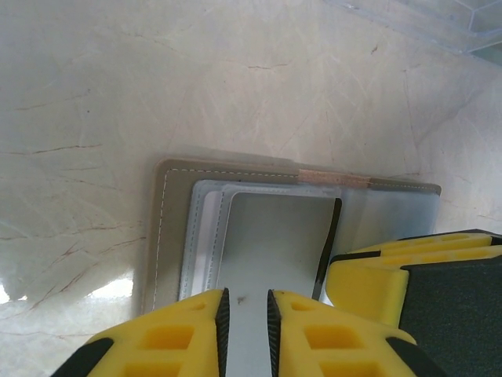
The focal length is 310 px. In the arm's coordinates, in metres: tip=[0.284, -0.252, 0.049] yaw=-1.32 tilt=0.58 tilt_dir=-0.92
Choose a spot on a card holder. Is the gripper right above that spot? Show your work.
Card holder: at (267, 228)
Going straight down, the gripper lands at: (216, 274)
Offset right in the picture ≈ 0.022 m
Offset up in the picture ≈ 0.014 m
Picture right, in the arm's axes = (cos(yaw), sin(yaw)) = (cos(-1.32), sin(-1.32)) = (0.248, -0.969)
Picture up, in the arm's axes = (-sin(yaw), cos(yaw)) = (0.969, 0.248)
Move = offset right × picture right + offset up × picture up = 0.022 × (0.248, -0.969) + 0.014 × (0.969, 0.248) = (0.019, -0.018) m
New position = tip + move = (0.284, -0.252) + (0.019, -0.018) = (0.303, -0.270) m
Length of the move = √(0.019² + (-0.018)²) = 0.026 m
Lined up (within 0.02 m)? 0.026 ≥ 0.02, so no
